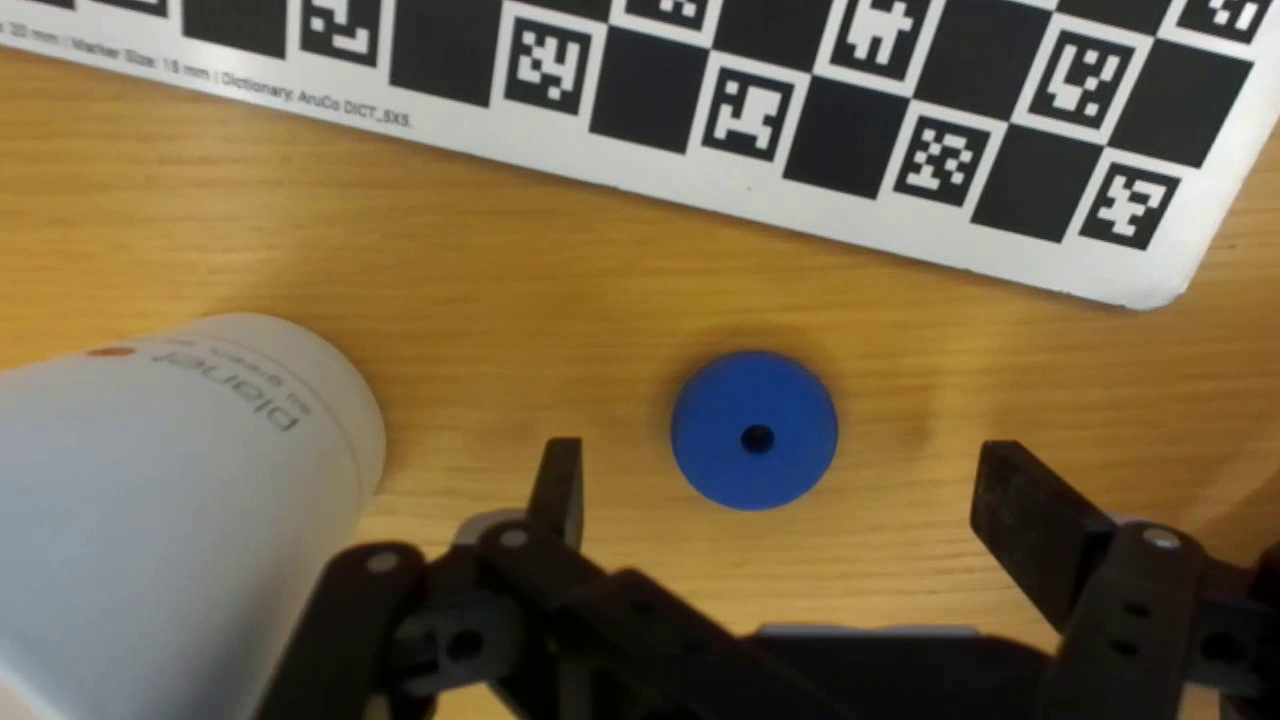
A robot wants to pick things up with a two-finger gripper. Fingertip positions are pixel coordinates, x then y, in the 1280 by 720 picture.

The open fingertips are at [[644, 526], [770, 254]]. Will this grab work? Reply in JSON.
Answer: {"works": false, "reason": "slips"}

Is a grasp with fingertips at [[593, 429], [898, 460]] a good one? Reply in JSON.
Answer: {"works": true}

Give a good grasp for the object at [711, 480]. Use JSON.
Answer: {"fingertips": [[628, 456], [877, 387]]}

